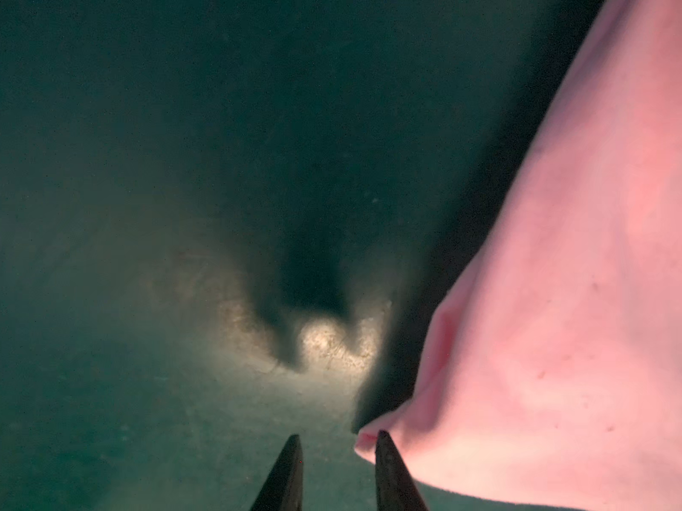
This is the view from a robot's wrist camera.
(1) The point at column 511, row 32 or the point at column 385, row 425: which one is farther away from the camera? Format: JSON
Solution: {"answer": "point at column 385, row 425"}
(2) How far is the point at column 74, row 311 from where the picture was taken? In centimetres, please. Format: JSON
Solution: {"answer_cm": 9.7}
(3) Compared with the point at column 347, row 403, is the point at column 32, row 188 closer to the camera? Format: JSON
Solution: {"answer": true}
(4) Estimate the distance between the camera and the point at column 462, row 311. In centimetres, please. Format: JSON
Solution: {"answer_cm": 9.6}
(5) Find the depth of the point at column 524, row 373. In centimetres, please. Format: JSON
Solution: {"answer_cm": 10.0}
